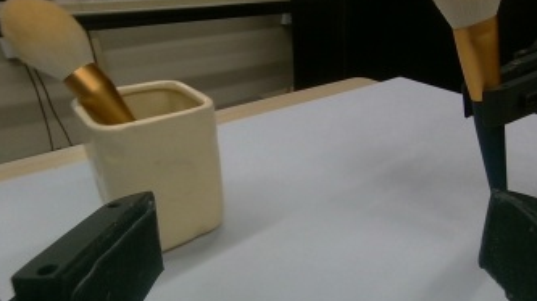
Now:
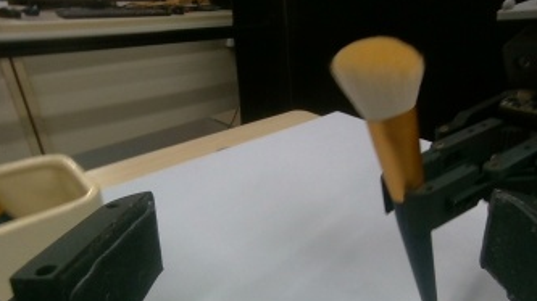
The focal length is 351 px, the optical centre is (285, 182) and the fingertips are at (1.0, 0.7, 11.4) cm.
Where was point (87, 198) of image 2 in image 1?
[205, 106]
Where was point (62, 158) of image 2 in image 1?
[175, 82]
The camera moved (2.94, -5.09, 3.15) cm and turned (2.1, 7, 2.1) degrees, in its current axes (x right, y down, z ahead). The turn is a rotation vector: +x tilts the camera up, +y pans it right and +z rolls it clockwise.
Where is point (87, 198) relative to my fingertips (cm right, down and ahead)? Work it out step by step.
Match in image 1: (205, 106)
Lens distortion: small
With the camera's turn undone = (205, 106) rotated by (-2.1, -7, -2.1) degrees = (157, 121)
Parallax in y = 121 - 198 = -77 px
Pixels from centre = 121 - 182 = -61 px
Depth = (focal length · move down - pixels from centre · move ahead) / parallax = (351 · (-5.09) - (-61) · 3.15) / (-77) = (-1786.59 - (-192.15)) / (-77) = -1594.44 / (-77) = 20.7 cm
Right of the camera = (x - centre x) · depth / focal length = (87 - 285) · 20.7 / 351 = -11.7 cm
Down from the camera = (y - centre y) · depth / focal length = (198 - 182) · 20.7 / 351 = 0.9 cm
Offset = (right, down, depth) - fingertips = (-11.7, 0.9, 20.7) - (1.0, 0.7, 11.4) = (-12.7, 0.2, 9.3) cm
Between the fingers? no
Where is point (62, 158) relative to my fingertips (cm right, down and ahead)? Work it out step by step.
Match in image 1: (175, 82)
Lens distortion: small
With the camera's turn undone = (175, 82) rotated by (-2.1, -7, -2.1) degrees = (124, 96)
Parallax in x = 124 - 62 = 62 px
Pixels from centre = 124 - 285 = -161 px
Depth = (focal length · move right - pixels from centre · move ahead) / parallax = (351 · 2.94 - (-161) · 3.15) / 62 = (1031.94 - (-507.15)) / 62 = 1539.09 / 62 = 24.8 cm
Right of the camera ≈ -16.0 cm
Down from the camera ≈ -1.7 cm
Offset = (right, down, depth) - fingertips = (-16.0, -1.7, 24.8) - (1.0, 0.7, 11.4) = (-17.0, -2.4, 13.4) cm
Between the fingers? no
